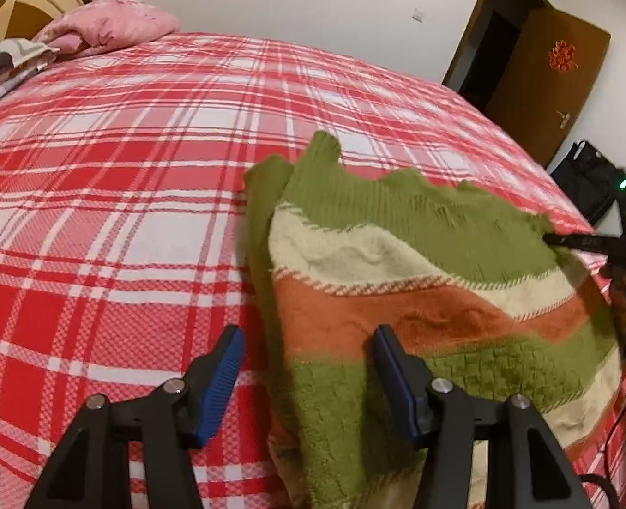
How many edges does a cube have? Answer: Twelve edges
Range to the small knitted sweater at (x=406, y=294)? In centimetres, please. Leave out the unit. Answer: 13.8
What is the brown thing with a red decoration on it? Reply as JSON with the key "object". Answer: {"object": "door"}
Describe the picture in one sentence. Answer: A green, cream and orange striped knitted garment lies on a bed with a red and white plaid cover, with black gripper jaws in front and an open brown door in the background.
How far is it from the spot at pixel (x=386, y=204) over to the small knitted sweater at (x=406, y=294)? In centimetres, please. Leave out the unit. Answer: 7.9
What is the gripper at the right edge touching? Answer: A striped knitted garment
